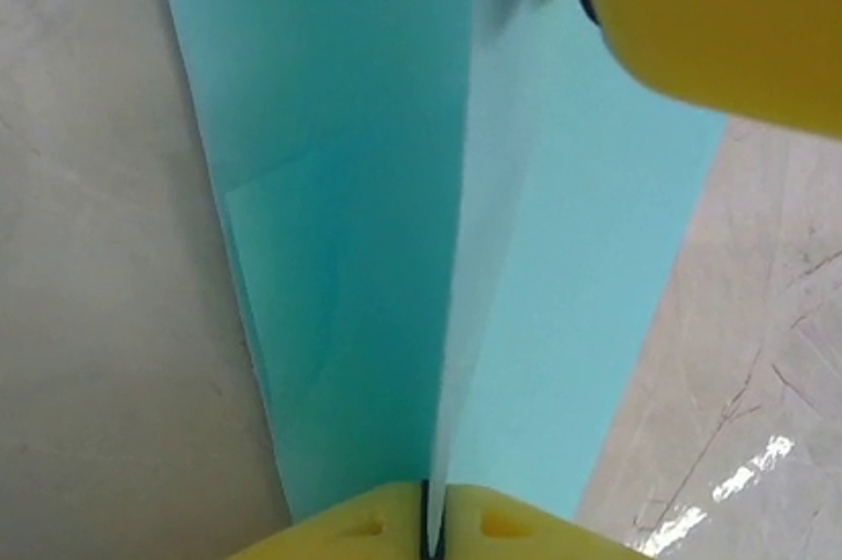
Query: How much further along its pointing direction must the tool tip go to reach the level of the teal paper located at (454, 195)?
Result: approx. 1.2 centimeters
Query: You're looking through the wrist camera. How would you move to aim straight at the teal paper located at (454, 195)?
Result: right by 0.2 centimeters / up by 3.7 centimeters
